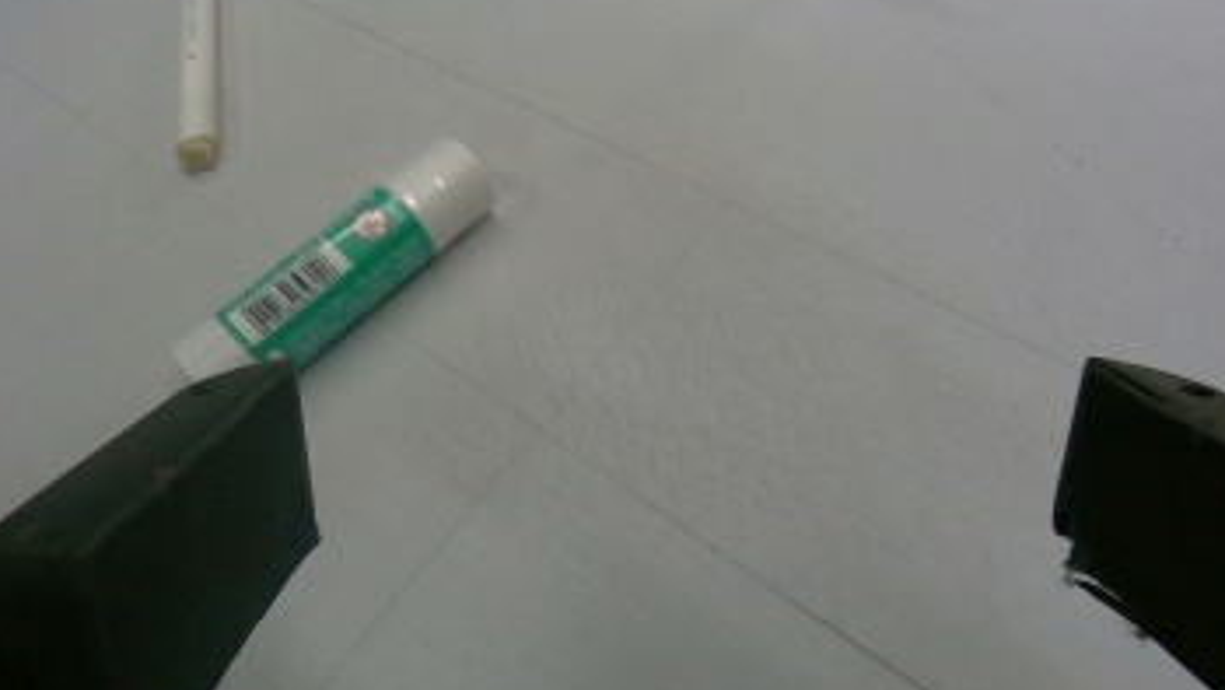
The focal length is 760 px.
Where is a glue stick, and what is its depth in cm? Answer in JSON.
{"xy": [341, 278], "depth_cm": 20.4}
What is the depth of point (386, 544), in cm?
19.0
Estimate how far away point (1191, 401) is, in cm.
7.9
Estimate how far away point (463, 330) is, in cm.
22.0
